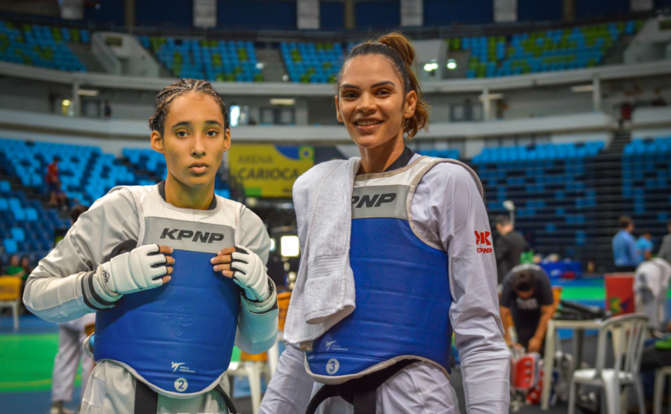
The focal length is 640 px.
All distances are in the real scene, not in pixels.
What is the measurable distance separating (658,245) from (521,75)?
25.8 feet

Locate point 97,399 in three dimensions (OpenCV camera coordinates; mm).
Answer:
(-615, 497, 1651)

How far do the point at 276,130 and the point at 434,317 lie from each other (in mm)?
21260

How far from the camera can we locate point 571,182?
2019 cm

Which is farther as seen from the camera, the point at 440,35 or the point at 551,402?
the point at 440,35

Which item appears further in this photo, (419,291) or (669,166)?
(669,166)

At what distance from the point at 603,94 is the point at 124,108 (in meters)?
17.1

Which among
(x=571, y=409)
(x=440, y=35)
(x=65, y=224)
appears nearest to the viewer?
(x=571, y=409)

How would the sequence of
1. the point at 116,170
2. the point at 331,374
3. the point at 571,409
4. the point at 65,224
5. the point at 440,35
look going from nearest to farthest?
the point at 331,374
the point at 571,409
the point at 65,224
the point at 116,170
the point at 440,35

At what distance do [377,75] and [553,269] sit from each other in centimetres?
1699

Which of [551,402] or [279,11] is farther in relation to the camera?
[279,11]

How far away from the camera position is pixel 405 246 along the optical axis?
5.16 feet

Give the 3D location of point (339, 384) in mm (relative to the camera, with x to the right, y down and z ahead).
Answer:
(9, 438, 1573)

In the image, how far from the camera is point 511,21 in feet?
84.9

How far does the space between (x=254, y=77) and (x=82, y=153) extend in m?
6.87

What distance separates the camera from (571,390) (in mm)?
4926

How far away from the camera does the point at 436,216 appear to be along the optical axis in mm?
1563

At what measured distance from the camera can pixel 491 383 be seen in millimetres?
1430

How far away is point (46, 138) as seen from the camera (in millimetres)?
20328

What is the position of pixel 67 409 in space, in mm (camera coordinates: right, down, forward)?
(-2150, 1626, 5125)

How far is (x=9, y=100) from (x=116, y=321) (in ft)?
68.8

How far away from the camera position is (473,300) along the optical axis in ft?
4.89

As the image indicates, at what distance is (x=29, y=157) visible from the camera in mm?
18500
